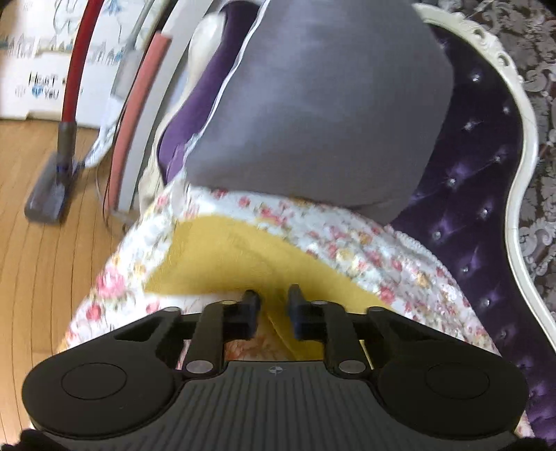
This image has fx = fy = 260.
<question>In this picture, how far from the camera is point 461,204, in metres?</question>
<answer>0.429 metres</answer>
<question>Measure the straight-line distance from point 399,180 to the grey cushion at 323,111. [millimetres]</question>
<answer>177 millimetres</answer>
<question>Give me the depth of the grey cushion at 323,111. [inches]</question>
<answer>8.7 inches</answer>
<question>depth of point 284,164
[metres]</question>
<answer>0.237 metres</answer>
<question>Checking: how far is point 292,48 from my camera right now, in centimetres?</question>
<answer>19.3 centimetres</answer>
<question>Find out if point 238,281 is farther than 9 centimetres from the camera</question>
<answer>yep</answer>
